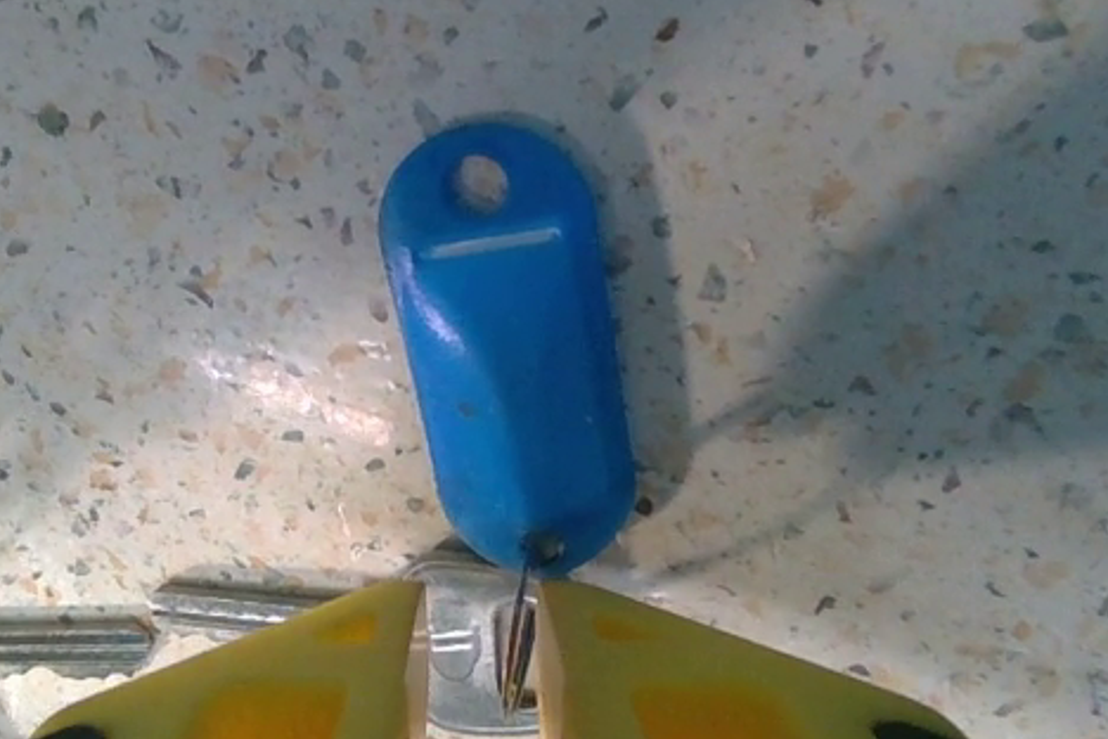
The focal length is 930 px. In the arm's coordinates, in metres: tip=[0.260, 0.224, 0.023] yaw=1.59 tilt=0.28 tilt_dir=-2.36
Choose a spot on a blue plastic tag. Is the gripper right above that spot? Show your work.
Blue plastic tag: pixel (510, 342)
Spot straight below the gripper: (498, 573)
Gap right in the picture ≈ 0.002 m
Gap up in the picture ≈ 0.028 m
Picture right, in the arm's axes = (cos(yaw), sin(yaw)) = (cos(1.59), sin(1.59)) = (-0.019, 1.000)
Picture up, in the arm's axes = (-sin(yaw), cos(yaw)) = (-1.000, -0.019)
Move = gap right * picture right + gap up * picture up = 0.002 * (-0.019, 1.000) + 0.028 * (-1.000, -0.019) = (-0.028, 0.001) m
Goal = tip + move = (0.260, 0.224) + (-0.028, 0.001) = (0.232, 0.225) m
Length of the move = sqrt((-0.028)^2 + 0.001^2) = 0.028 m
Lined up (within 0.02 m)? 0.028 >= 0.02, so no
